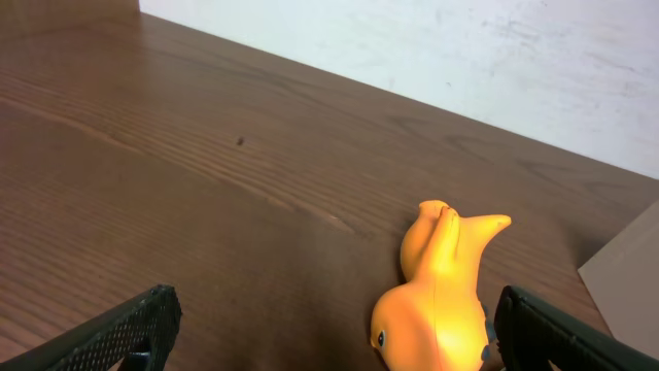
Does the end effector need a leftward or rightward shift to align with the orange plastic toy at (428,335)?
=> For the orange plastic toy at (428,335), it's right.
Ignoring left-right and up-down, how far ahead of the fingers along the gripper's axis is the orange plastic toy at (428,335)? [cm]
=> 6 cm along the approach axis.
